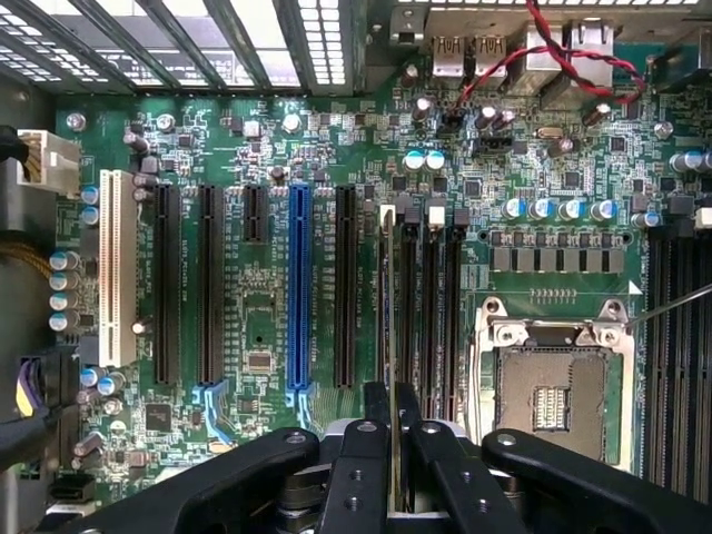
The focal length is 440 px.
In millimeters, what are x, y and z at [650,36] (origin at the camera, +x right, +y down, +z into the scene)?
(123, -98, 181)

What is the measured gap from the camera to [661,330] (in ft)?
0.651

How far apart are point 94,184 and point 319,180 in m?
0.105

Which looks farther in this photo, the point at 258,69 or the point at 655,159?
the point at 655,159

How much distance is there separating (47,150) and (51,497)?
156 mm

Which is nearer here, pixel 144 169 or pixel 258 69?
pixel 258 69

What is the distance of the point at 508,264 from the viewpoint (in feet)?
0.647

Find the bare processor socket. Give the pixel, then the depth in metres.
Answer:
(551, 391), 0.201 metres

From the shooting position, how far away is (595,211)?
0.644 feet

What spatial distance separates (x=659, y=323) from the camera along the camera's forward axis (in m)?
0.200

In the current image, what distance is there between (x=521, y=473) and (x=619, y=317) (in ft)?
0.447

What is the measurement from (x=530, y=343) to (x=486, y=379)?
2.6 centimetres

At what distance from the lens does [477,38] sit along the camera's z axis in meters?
0.183

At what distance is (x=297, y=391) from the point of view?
19.4cm

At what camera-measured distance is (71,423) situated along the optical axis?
19.7 cm

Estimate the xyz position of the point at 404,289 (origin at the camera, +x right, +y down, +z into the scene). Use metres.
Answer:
(0.022, 0.008, 0.199)

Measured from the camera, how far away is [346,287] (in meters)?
0.196

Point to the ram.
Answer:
(392, 323)
